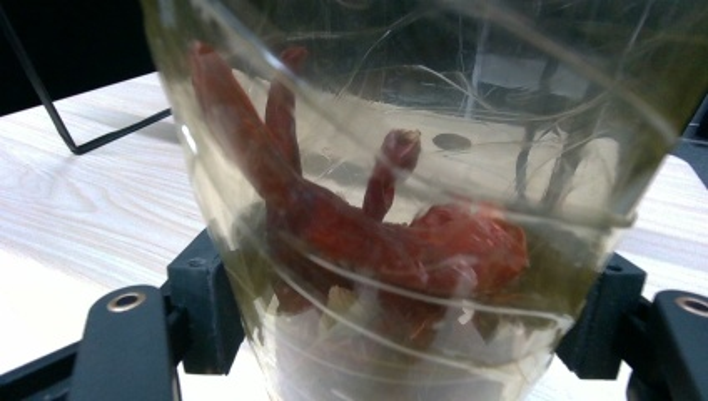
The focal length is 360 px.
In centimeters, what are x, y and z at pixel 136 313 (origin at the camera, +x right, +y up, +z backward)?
(-3.6, -1.9, -6.0)

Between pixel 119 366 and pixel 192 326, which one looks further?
pixel 192 326

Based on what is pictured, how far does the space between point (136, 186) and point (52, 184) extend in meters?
0.082

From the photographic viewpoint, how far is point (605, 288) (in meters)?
0.069

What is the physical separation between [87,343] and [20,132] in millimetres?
536

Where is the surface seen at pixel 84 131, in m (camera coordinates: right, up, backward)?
(-0.329, 0.084, -0.441)

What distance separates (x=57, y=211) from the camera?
30.9 centimetres

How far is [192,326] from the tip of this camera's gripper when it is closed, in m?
0.061

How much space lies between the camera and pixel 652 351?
0.062m

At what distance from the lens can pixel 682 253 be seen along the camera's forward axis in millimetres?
279

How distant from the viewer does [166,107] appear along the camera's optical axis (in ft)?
1.670

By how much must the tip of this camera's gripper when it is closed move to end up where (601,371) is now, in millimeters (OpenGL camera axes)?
(41, -28, 40)

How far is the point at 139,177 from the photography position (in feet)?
1.166

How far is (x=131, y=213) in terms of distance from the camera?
0.309 m

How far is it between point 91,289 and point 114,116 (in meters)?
0.330

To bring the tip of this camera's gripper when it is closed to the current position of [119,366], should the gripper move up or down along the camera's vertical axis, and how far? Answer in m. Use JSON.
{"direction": "down", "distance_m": 0.016}

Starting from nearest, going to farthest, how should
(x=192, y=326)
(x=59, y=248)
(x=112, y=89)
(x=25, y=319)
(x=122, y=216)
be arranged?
(x=192, y=326)
(x=25, y=319)
(x=59, y=248)
(x=122, y=216)
(x=112, y=89)

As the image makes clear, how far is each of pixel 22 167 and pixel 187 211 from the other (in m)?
0.207

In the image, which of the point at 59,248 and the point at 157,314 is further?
the point at 59,248

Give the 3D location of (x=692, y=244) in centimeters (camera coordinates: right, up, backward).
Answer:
(27.1, -3.6, -28.8)

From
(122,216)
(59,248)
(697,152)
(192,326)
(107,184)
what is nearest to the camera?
(192,326)

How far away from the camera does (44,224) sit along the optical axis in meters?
0.296

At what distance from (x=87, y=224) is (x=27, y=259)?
0.147ft

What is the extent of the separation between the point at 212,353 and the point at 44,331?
0.711ft

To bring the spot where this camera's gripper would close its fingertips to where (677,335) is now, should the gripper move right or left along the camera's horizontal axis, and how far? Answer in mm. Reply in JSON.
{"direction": "right", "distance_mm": 41}

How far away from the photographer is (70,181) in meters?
0.348

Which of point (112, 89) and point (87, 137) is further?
point (112, 89)
